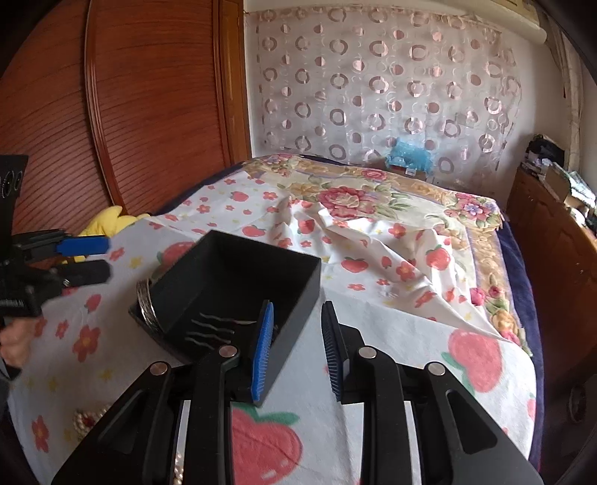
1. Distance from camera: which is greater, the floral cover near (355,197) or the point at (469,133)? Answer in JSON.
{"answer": "point at (469,133)"}
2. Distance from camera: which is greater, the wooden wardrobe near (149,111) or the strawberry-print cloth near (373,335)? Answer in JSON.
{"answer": "wooden wardrobe"}
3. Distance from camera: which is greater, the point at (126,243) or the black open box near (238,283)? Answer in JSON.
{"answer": "point at (126,243)"}
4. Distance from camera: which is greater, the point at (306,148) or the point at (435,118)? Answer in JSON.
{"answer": "point at (306,148)"}
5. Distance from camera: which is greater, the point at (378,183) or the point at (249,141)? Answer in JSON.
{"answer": "point at (249,141)"}
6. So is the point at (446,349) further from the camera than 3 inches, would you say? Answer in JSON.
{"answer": true}
